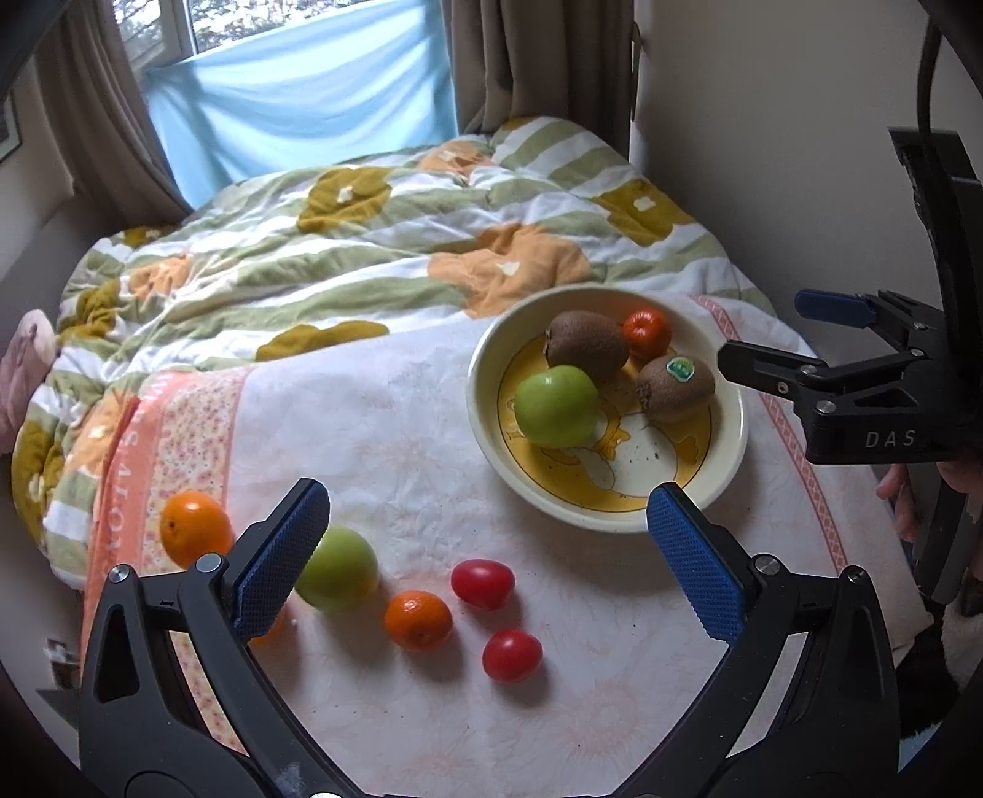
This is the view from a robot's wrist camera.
farther from viewpoint the red cherry tomato near column 483, row 583 vs the bowl near column 599, row 486 ... The bowl
grip width for the green apple near column 558, row 402 ... 2.0 inches
depth at the green apple near column 558, row 402 ... 8.5 inches
